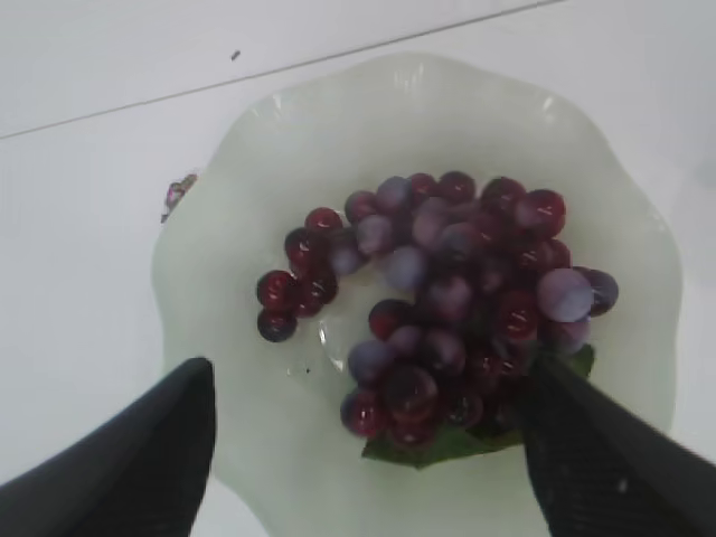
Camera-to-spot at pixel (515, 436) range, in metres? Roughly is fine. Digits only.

0.22

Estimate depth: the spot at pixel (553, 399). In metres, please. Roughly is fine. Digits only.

0.10

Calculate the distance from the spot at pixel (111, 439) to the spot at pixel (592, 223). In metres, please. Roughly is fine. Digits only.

0.25

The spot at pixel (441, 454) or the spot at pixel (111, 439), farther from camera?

spot at pixel (441, 454)

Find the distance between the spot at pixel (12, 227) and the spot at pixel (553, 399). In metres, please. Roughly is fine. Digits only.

0.30

